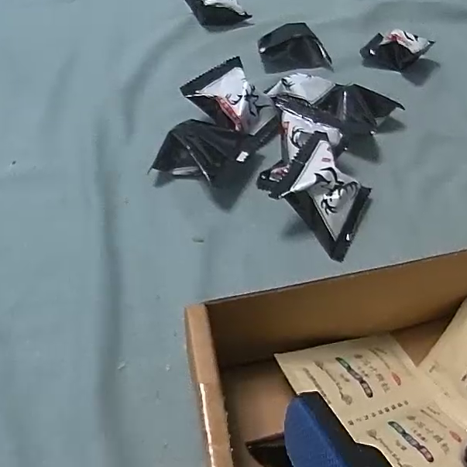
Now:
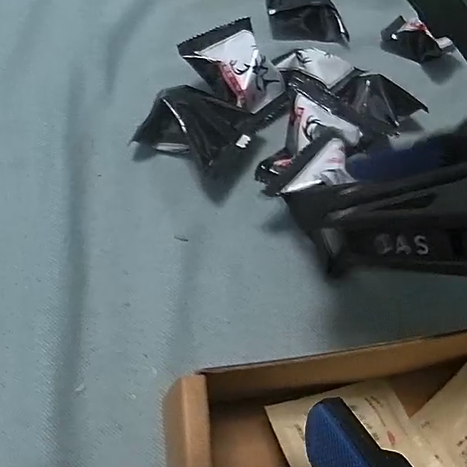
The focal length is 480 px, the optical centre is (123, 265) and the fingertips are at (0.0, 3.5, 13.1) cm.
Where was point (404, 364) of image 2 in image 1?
[402, 312]
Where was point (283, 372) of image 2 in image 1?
[284, 311]
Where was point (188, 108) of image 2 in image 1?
[194, 137]
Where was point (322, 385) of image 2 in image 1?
[327, 336]
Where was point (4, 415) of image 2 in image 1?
[61, 396]
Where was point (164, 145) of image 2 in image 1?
[178, 170]
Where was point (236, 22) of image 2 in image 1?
[228, 62]
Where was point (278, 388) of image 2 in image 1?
[286, 337]
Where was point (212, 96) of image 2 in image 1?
[214, 125]
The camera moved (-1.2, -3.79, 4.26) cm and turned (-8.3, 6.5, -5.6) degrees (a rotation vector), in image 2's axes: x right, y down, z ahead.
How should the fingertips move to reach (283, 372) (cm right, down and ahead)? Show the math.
Match in image 1: (284, 311)
Lens distortion: large, but it mostly cancels out here
Corrected for the turn = (284, 311) rotated by (8.3, -6.5, 5.6) degrees = (223, 253)
Parallax in y = 253 - 372 = -119 px
Pixels from centre = 253 - 265 = -12 px
Depth = (focal length * move down - pixels from centre * move ahead) / parallax = (480 * (-3.79) - (-12) * 4.26) / (-119) = (-1819.2 - (-51.12)) / (-119) = -1768.08 / (-119) = 14.9 cm
Right of the camera ≈ 5.2 cm
Down from the camera ≈ 3.5 cm
Offset = (right, down, depth) - fingertips = (5.2, 3.5, 14.9) - (0.0, 3.5, 13.1) = (5.2, 0.0, 1.8) cm
Between the fingers? no
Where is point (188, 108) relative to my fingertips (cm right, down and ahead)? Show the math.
Match in image 1: (194, 137)
Lens distortion: small
Corrected for the turn = (194, 137) rotated by (8.3, -6.5, 5.6) degrees = (157, 66)
Parallax in y = 66 - 108 = -42 px
Pixels from centre = 66 - 265 = -199 px
Depth = (focal length * move down - pixels from centre * move ahead) / parallax = (480 * (-3.79) - (-199) * 4.26) / (-42) = (-1819.2 - (-847.74)) / (-42) = -971.46 / (-42) = 23.1 cm
Right of the camera ≈ 3.3 cm
Down from the camera ≈ -7.9 cm
Offset = (right, down, depth) - fingertips = (3.3, -7.9, 23.1) - (0.0, 3.5, 13.1) = (3.3, -11.4, 10.0) cm
Between the fingers? no
